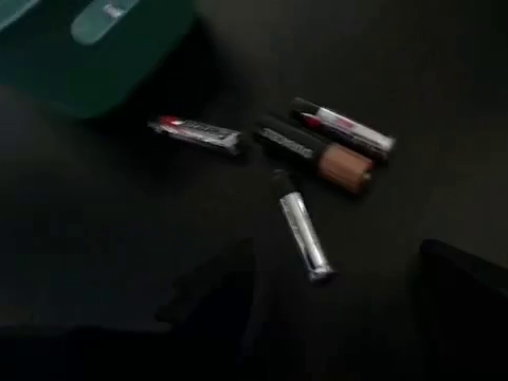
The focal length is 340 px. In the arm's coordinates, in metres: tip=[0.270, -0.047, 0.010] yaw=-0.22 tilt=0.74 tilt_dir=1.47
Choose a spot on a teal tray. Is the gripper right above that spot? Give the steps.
Teal tray: at (82, 48)
Spot straight below the gripper: (338, 263)
Gap right in the image: about -0.095 m
Gap up in the image: about 0.078 m
Image right, in the arm's axes = (cos(yaw), sin(yaw)) = (cos(-0.22), sin(-0.22)) = (0.976, -0.218)
Image up, in the arm's axes = (-sin(yaw), cos(yaw)) = (0.218, 0.976)
Move = gap right * image right + gap up * image up = -0.095 * (0.976, -0.218) + 0.078 * (0.218, 0.976) = (-0.076, 0.097) m
Goal = tip + move = (0.270, -0.047) + (-0.076, 0.097) = (0.194, 0.050) m
Length of the move = sqrt((-0.076)^2 + 0.097^2) = 0.123 m
Lined up (within 0.02 m)? 0.123 >= 0.02, so no
